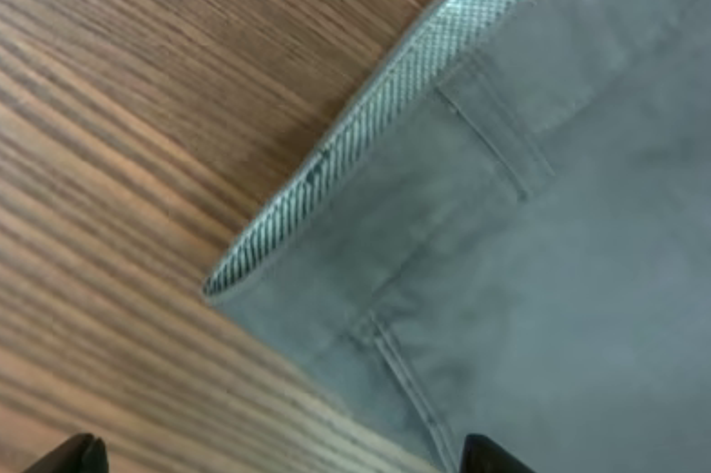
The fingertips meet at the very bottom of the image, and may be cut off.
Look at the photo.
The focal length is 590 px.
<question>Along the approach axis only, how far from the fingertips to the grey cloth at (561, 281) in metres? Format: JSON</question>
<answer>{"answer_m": 0.110}</answer>
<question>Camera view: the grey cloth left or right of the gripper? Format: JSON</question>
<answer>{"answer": "right"}</answer>
